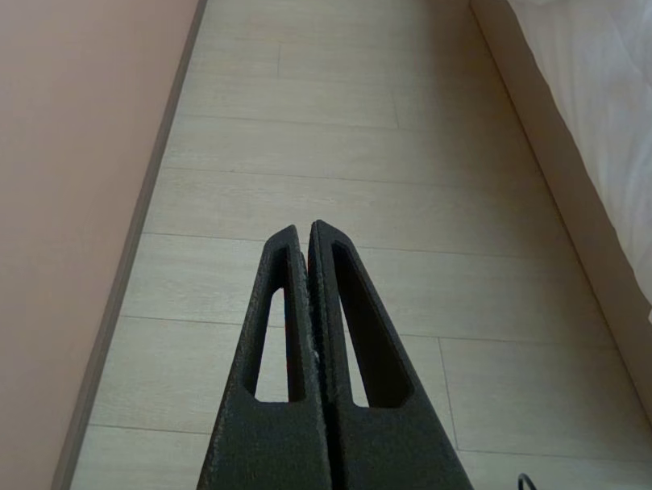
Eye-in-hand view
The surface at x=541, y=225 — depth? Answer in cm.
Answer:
Depth: 113.0 cm.
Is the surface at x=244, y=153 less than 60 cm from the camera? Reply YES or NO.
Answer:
NO
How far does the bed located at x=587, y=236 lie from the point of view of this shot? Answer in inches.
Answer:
41.2 in.
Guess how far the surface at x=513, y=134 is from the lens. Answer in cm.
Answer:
The surface at x=513, y=134 sits about 132.7 cm away.
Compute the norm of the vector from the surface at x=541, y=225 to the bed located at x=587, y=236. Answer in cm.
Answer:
I get 9.9 cm.
